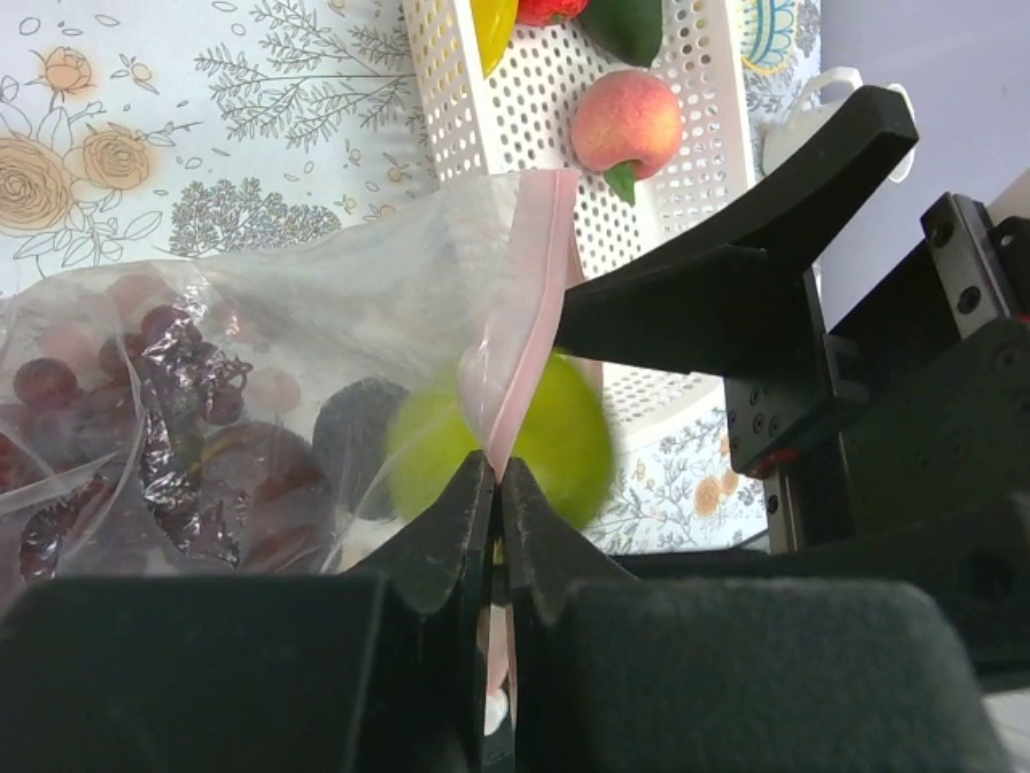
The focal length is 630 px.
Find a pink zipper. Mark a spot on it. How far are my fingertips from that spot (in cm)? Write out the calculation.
Where the fingertips would meet: pixel (496, 469), depth ≈ 14.9 cm
Pink zipper: pixel (533, 298), depth ≈ 14.5 cm
Ahead = object depth - fingertip depth = 14.5 - 14.9 = -0.4 cm
Right of the fingertips ≈ 0.8 cm
Down from the fingertips ≈ -3.9 cm
Distance = sqrt(ahead^2 + right^2 + down^2) = sqrt((-0.4)^2 + 0.8^2 + (-3.9)^2) = 4.0 cm
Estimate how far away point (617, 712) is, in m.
0.030
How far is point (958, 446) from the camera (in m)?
0.119
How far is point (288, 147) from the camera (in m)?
0.338
